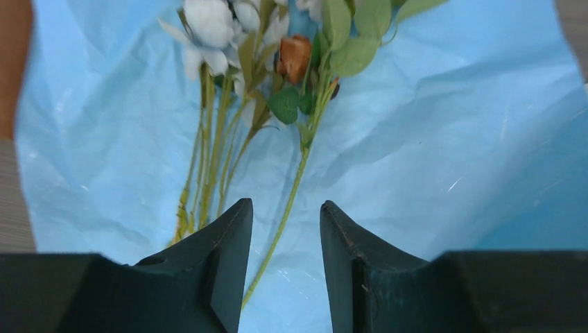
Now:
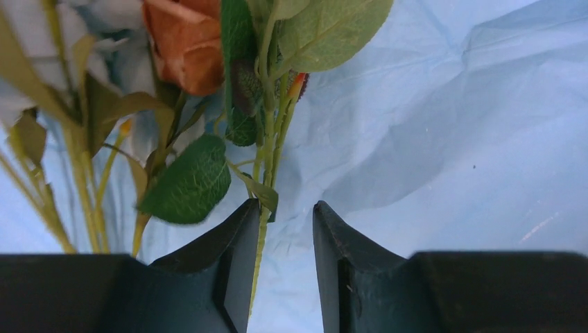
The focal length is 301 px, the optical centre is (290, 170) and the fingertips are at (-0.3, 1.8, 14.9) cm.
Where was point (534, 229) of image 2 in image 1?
[455, 183]
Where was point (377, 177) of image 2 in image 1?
[369, 148]
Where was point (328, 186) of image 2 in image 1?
[342, 151]
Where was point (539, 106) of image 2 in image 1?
[451, 117]
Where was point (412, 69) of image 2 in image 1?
[390, 94]
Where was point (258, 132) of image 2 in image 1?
[312, 106]
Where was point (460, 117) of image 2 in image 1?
[413, 119]
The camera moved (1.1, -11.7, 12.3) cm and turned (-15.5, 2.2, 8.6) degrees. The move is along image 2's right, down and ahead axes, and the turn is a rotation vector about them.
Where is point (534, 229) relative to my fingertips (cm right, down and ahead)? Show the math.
Same point in image 1: (455, 183)
Lens distortion: small
With the camera's turn undone = (455, 183) rotated by (15.5, -2.2, -8.6) degrees = (440, 76)
Disparity in y = 76 - 229 = -153 px
Pixels from centre = 76 - 170 = -94 px
Depth = (focal length · move down - pixels from centre · move ahead) / disparity = (301 · (-11.7) - (-94) · 12.3) / (-153) = (-3521.7 - (-1156.2)) / (-153) = -2365.5 / (-153) = 15.5 cm
Right of the camera ≈ 12.8 cm
Down from the camera ≈ 3.1 cm
From the fingertips = (right, down, depth) - fingertips = (12.8, 3.1, 15.5) - (-0.3, 1.8, 14.9) = (13.1, 1.3, 0.6) cm
Between the fingers? no
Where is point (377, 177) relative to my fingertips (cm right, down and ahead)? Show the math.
Same point in image 1: (369, 148)
Lens distortion: small
With the camera's turn undone = (369, 148) rotated by (15.5, -2.2, -8.6) degrees = (351, 52)
Disparity in y = 52 - 177 = -125 px
Pixels from centre = 52 - 170 = -118 px
Depth = (focal length · move down - pixels from centre · move ahead) / disparity = (301 · (-11.7) - (-118) · 12.3) / (-125) = (-3521.7 - (-1451.4)) / (-125) = -2070.3 / (-125) = 16.6 cm
Right of the camera = (x - centre x) · depth / focal length = (377 - 290) · 16.6 / 301 = 4.8 cm
Down from the camera = (y - centre y) · depth / focal length = (177 - 170) · 16.6 / 301 = 0.4 cm
From the fingertips = (right, down, depth) - fingertips = (4.8, 0.4, 16.6) - (-0.3, 1.8, 14.9) = (5.1, -1.4, 1.7) cm
Between the fingers? no
